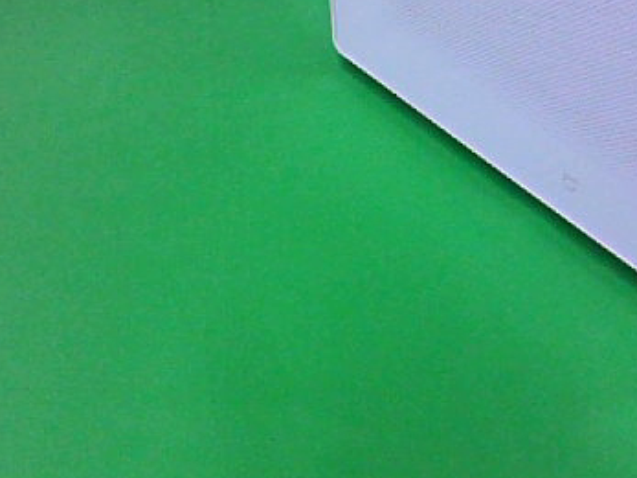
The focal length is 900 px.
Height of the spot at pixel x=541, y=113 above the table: 6.3 cm
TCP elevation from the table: 25.6 cm
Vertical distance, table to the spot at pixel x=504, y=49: 8.7 cm
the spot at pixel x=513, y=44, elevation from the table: 9.2 cm
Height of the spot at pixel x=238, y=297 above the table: 0.0 cm
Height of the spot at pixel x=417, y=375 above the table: 0.0 cm
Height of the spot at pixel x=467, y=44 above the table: 7.5 cm
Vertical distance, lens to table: 36.7 cm
